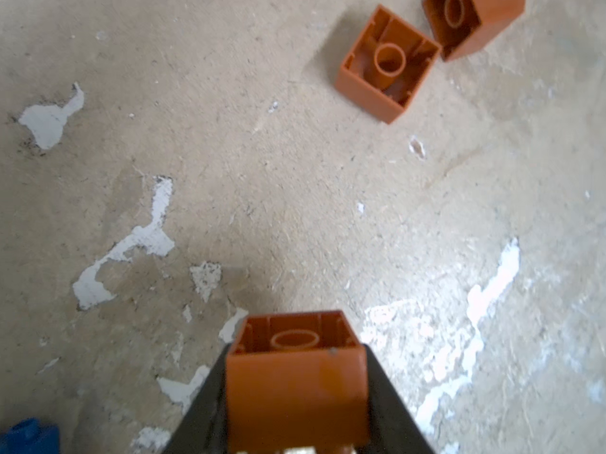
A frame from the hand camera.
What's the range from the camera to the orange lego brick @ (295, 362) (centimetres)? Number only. 7.0
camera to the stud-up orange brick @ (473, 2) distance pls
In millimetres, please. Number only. 128
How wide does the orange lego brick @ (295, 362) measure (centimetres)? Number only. 3.1
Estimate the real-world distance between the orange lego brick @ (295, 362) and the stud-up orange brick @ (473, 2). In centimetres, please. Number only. 13.8
